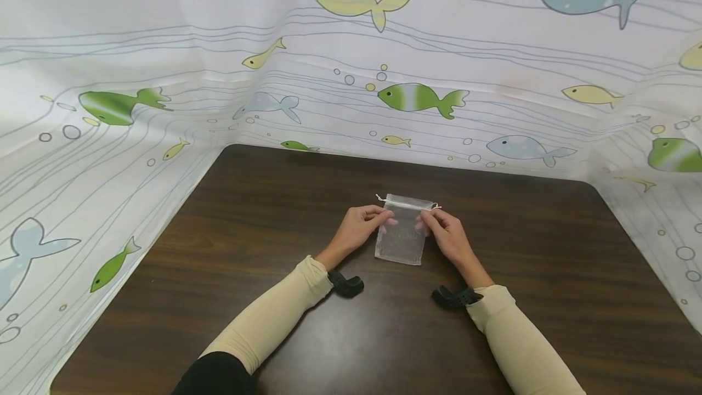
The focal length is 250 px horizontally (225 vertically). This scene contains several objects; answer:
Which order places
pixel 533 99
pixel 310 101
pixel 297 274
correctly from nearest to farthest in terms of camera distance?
1. pixel 297 274
2. pixel 533 99
3. pixel 310 101

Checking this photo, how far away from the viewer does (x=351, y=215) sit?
0.49m

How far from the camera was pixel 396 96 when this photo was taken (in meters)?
0.51

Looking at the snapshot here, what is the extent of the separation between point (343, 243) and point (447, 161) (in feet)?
1.19

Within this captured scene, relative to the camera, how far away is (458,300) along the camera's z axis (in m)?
0.43

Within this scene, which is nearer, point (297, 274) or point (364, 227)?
point (297, 274)

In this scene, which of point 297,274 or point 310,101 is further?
point 310,101

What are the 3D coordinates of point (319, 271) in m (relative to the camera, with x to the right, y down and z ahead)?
(-0.060, 0.134, 0.414)

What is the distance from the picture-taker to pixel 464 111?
1.719 ft

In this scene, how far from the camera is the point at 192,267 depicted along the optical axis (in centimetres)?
46.1

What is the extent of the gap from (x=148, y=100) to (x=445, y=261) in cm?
64.3

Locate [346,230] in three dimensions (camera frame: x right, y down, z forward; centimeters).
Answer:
(-1.7, 6.7, 46.6)

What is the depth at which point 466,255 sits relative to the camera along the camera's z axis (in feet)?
1.52

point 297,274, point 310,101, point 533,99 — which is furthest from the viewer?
point 310,101

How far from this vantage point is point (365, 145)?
637 millimetres

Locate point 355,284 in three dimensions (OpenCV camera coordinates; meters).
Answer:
(0.000, 0.168, 0.440)

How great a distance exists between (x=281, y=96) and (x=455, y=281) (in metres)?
0.55

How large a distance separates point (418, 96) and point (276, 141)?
0.38 metres

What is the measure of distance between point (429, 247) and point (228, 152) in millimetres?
577

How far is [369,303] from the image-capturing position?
0.45 m

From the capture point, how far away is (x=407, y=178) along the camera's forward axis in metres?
0.69

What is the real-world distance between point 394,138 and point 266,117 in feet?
1.03

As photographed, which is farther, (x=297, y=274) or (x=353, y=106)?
(x=353, y=106)
